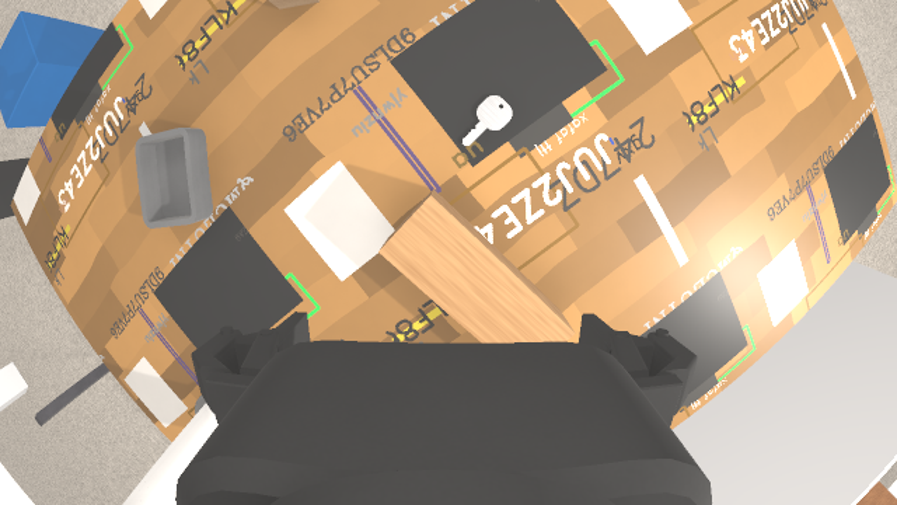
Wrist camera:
In the eye-in-hand camera, how far vertically is the key at (489, 117) from the gripper's approach line?
[1] up by 4 inches [2] down by 4 inches
Answer: 1
What's the hand-relative offset to the tray at (171, 178)?
[1] left by 11 inches / down by 2 inches / forward by 9 inches [2] right by 11 inches / up by 2 inches / forward by 9 inches [3] left by 11 inches / up by 2 inches / forward by 9 inches [4] right by 11 inches / down by 2 inches / forward by 9 inches
Answer: 3
Report fingertip-to-block at (471, 278) range.
[1] 11 inches [2] 3 inches [3] 4 inches [4] 7 inches
Answer: 4
from the fingertips, is the point at (488, 305) under 3 inches away
[1] Yes [2] No
Answer: 2
Looking down the gripper's axis, how far ahead of the tips is the key at (489, 117)?
[1] 17 inches [2] 9 inches
Answer: 2
